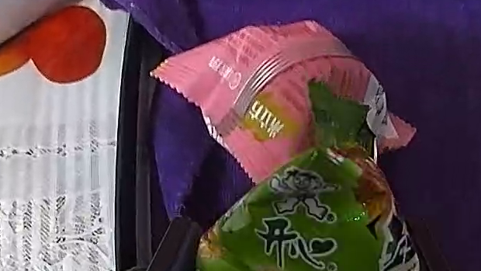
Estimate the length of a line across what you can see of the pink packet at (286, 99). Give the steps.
Real span ≈ 5.7 cm
Edge pixels: (231, 153), (344, 45)
Span in the image = √((344 − 231)² + (153 − 45)²) = 156 px
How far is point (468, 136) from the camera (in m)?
0.220
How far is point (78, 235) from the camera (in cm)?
17.5
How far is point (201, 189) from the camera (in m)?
0.175
